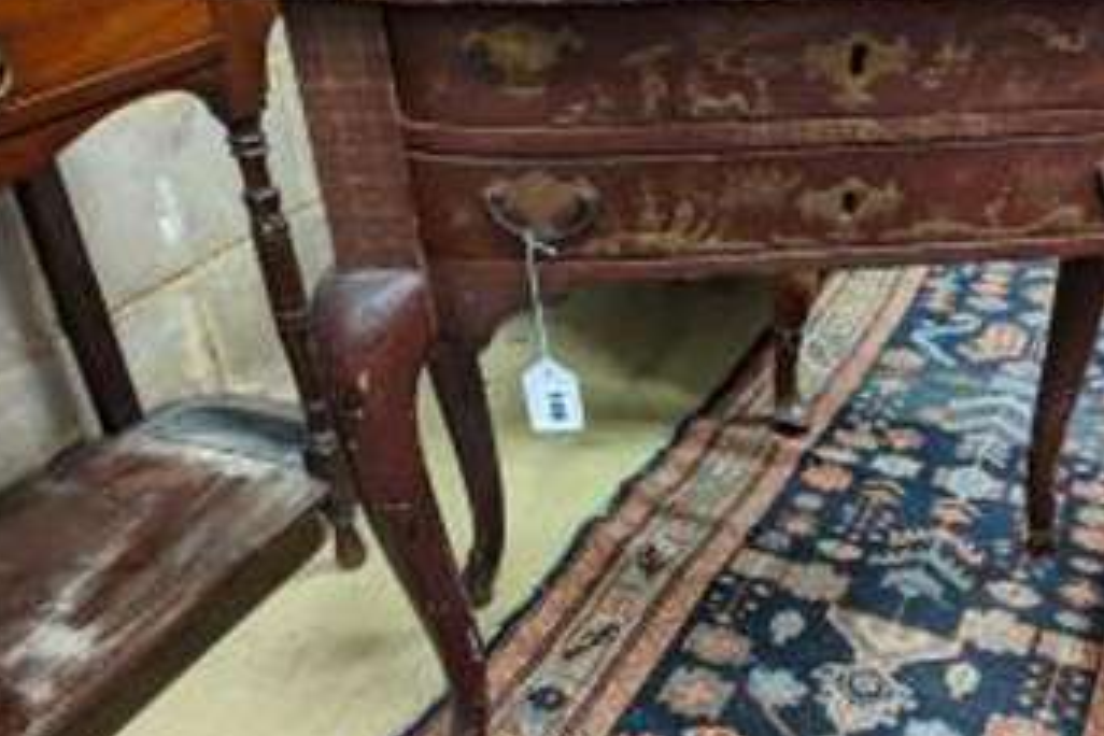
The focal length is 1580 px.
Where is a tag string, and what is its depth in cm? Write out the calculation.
Position in the image: (534, 288)
Endpoints: (531, 234), (547, 359)
Size in pixels = sqrt((547 - 531)^2 + (359 - 234)^2) = 126 px
True size ≈ 8.2 cm
Distance from the camera = focal length * true size / size in pixels = 1580 * 8.2 / 126 = 102.8 cm
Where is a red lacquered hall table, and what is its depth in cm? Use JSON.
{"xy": [805, 124], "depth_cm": 99.4}
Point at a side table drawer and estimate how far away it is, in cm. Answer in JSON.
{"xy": [828, 56], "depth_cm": 97.4}
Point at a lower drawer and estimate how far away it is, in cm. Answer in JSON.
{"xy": [828, 195], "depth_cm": 102.4}
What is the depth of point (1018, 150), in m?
1.02
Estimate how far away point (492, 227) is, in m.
1.02
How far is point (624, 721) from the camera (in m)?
1.39
